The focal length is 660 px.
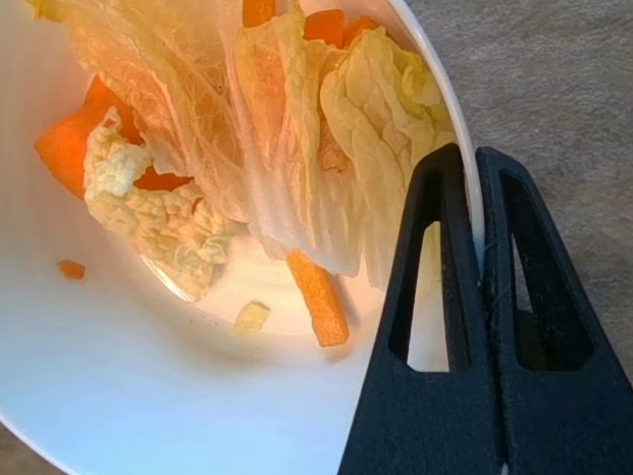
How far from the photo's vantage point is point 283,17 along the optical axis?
13.0 centimetres

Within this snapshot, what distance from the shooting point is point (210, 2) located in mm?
133

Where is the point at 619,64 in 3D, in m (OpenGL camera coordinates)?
(0.316, 0.180, -0.635)

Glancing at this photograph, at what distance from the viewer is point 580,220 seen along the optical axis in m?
0.700

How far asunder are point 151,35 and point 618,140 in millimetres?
634

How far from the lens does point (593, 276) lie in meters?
0.714

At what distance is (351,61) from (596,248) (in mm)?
653

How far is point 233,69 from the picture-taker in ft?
0.441

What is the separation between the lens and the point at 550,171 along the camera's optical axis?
2.270ft

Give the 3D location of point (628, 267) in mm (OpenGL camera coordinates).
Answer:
(352, -35, -699)

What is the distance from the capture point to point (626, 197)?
0.675m

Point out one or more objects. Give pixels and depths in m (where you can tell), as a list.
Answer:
- scraps [221,117]: 0.139 m
- dish [18,352]

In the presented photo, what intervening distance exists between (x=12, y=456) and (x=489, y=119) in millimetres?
903

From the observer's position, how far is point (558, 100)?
2.189 feet
